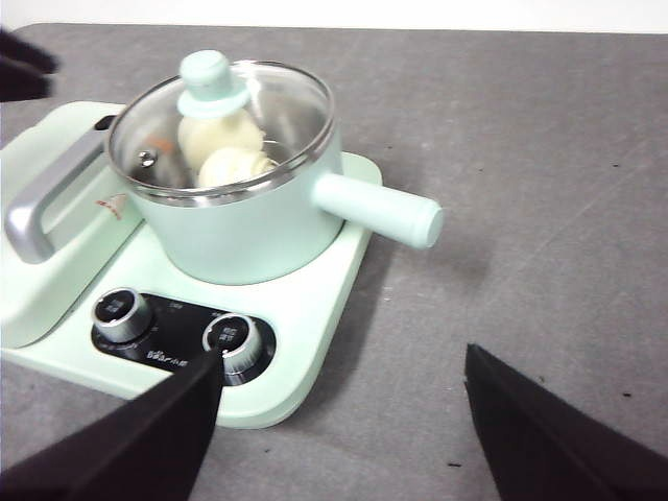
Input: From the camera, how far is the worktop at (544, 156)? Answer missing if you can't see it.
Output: 48.4 cm.
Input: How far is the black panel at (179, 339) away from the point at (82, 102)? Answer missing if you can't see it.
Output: 31.5 cm.
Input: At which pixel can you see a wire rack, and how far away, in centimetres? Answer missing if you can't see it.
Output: missing
